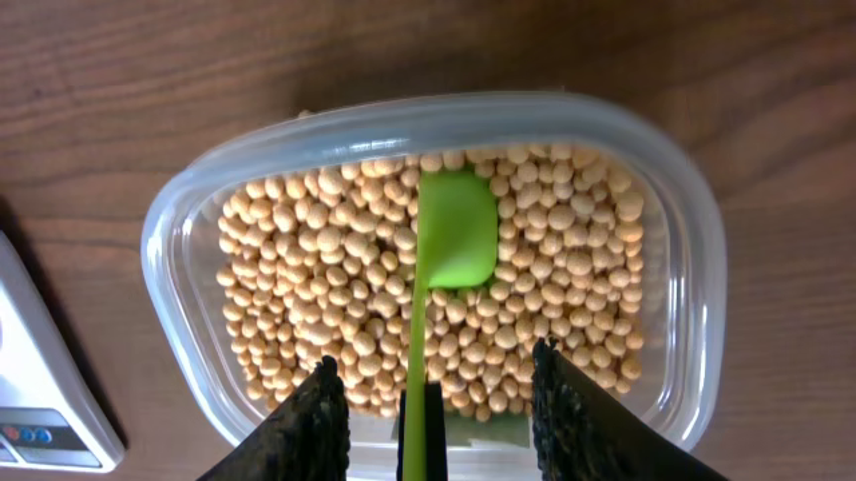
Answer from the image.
Q1. To center the gripper on the white scale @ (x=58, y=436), go left or right? Tell me briefly.
A1. That's left.

Q2. How far above or below the gripper's pointing line is the white scale in the wrist camera image? Measure in meters. Tell me briefly.
A2. 0.152 metres down relative to the gripper axis.

Q3. If I want the fingers aimed exactly at the green spoon, how do I shift them without going forward? Measure in meters. Reply in plain English.
A3. 0.010 metres to the right and 0.018 metres up in the end effector's frame.

Q4. Tool tip moves 0.02 metres along its heading. Still short of the green spoon afterwards?
A4. Yes

Q5. How far must you still advance to be level with the white scale? Measure in meters. Tell me briefly.
A5. The white scale is 0.119 metres ahead.

